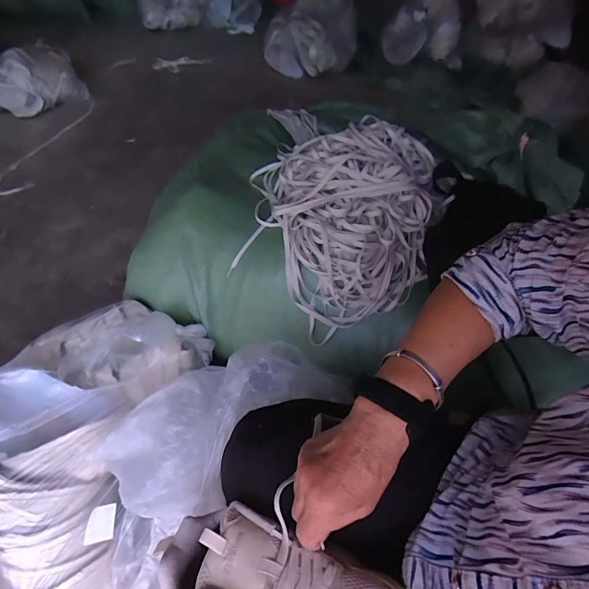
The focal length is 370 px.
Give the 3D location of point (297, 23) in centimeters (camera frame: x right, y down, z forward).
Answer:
(2.1, -149.3, 211.1)

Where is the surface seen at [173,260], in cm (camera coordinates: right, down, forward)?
(-23.6, -6.5, 73.0)

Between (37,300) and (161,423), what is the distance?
84.8cm

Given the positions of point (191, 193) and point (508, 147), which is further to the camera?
point (508, 147)

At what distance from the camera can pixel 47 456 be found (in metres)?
0.550

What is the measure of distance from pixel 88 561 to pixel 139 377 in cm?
27.6

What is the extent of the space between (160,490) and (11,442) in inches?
10.84

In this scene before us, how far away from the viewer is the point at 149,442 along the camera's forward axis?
503 millimetres

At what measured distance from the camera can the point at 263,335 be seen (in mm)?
658

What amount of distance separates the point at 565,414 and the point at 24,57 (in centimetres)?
223.9

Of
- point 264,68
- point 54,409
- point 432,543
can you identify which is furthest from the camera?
point 264,68

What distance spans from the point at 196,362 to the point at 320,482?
1.518 feet

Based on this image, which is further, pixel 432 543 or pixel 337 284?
pixel 337 284

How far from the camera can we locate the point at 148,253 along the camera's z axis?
2.455 ft

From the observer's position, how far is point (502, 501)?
252 mm

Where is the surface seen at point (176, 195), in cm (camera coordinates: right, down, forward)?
(-23.8, -19.7, 76.0)

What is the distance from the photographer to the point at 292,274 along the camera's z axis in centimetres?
62.3

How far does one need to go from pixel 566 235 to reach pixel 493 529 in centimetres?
22.5

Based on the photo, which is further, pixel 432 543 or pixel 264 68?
pixel 264 68

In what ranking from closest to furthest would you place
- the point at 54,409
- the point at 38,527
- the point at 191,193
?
the point at 38,527
the point at 54,409
the point at 191,193

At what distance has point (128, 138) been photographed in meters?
1.671

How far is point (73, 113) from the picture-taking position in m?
1.799

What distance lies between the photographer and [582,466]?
205 mm
